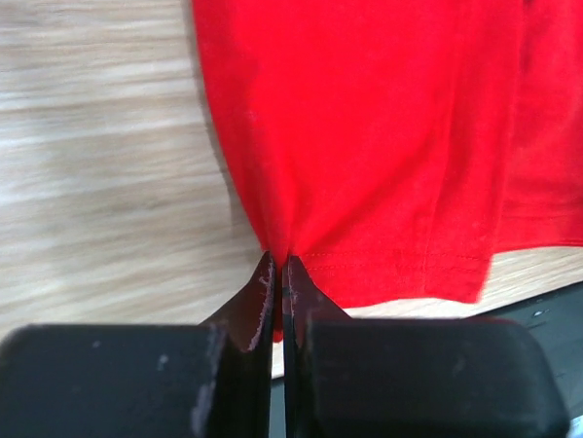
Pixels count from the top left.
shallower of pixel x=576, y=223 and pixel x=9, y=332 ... pixel x=9, y=332
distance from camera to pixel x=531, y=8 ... 6.2 inches
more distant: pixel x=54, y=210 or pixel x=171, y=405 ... pixel x=54, y=210
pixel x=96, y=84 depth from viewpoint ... 4.7 inches
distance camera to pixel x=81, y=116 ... 4.7 inches
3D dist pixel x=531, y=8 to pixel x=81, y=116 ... 7.1 inches
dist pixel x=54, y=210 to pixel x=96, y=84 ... 1.7 inches
